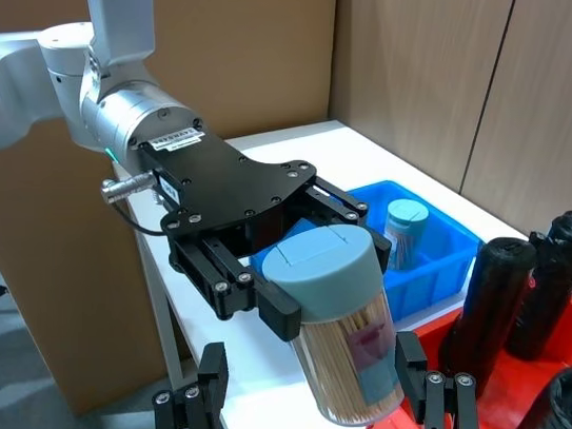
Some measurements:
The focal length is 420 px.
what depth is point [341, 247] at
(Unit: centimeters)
17.1
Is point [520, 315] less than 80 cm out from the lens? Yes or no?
yes
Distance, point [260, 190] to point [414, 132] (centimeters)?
61.3
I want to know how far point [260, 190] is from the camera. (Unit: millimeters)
209
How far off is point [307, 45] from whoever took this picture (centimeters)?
84.7
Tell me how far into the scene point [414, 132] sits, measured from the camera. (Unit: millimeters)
752
